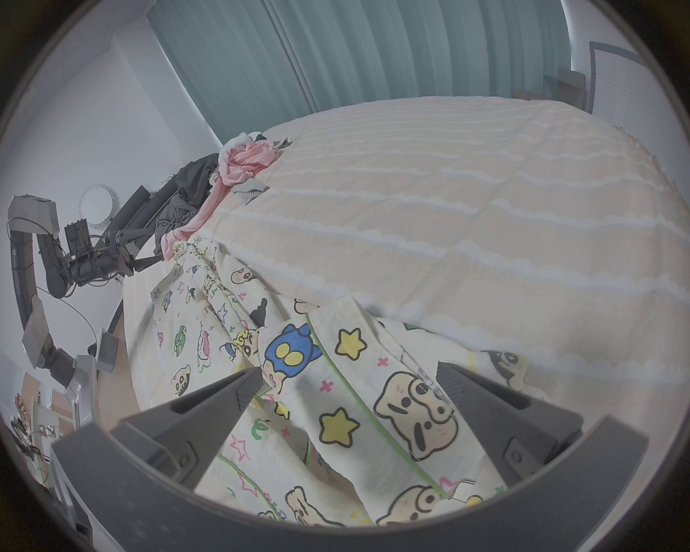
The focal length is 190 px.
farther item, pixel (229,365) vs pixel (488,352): pixel (229,365)
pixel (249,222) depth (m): 0.33
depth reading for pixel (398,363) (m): 0.11
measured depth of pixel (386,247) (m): 0.20
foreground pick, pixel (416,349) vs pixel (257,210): pixel (416,349)
